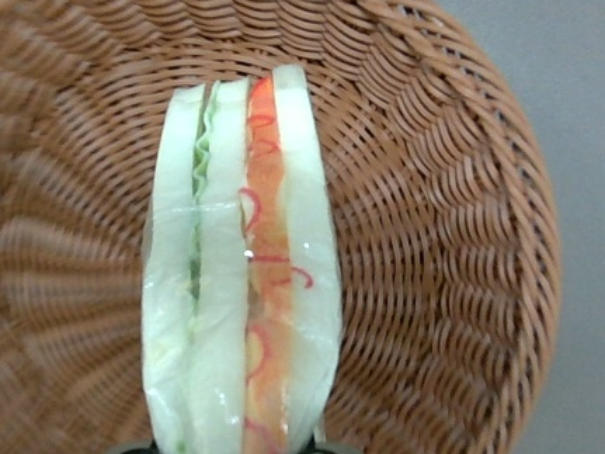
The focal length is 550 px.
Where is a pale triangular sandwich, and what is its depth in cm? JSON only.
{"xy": [240, 308], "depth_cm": 13.9}
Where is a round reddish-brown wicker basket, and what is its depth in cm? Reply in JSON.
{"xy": [0, 250], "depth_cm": 26.9}
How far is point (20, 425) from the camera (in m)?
0.271
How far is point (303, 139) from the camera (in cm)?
16.6
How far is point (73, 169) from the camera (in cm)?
25.9
